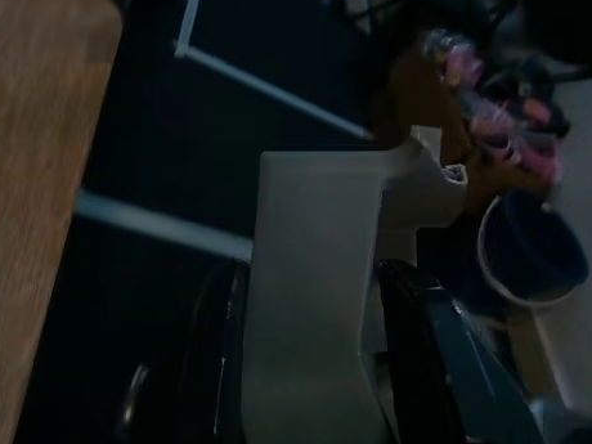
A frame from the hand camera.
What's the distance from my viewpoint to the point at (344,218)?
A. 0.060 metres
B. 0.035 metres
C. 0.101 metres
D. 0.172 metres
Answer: C
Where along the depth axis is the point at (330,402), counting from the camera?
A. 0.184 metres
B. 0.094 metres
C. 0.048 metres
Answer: B
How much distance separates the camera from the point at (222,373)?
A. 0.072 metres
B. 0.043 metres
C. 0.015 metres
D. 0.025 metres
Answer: A
